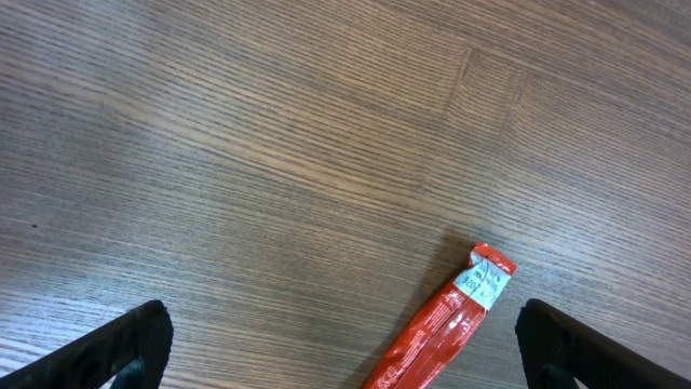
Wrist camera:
Which one is deeper in the image, the spot at <217, 187> or the spot at <672, 225>?
spot at <672, 225>
Report the point-to-point distance between the spot at <490, 186> and the spot at <297, 151>. In centimeters, please. Roughly is fine. Just the number.
11
How far is the spot at <103, 247> from me, looking through this camera? In centimeters, please. Roughly is fine. Just the number.
18
distance camera the spot at <456, 62>
In centimeters, please. Roughly is fine. Just the number.
19
Camera-to-spot at <456, 72> range? In centimeters, please. Roughly is fine. Just the number.
19
What's the as-the-crow-flies distance from the spot at <217, 187> to the spot at <456, 72>? In centimeters, please. Roughly is fine. Just the number.
14
Could you estimate how far the spot at <297, 151> is from the camera? In centimeters, please. Roughly is fine. Just the number.
18
How far away does the spot at <490, 186> sit from the point where this was shot? In centimeters, please. Roughly is fine. Just the number.
20
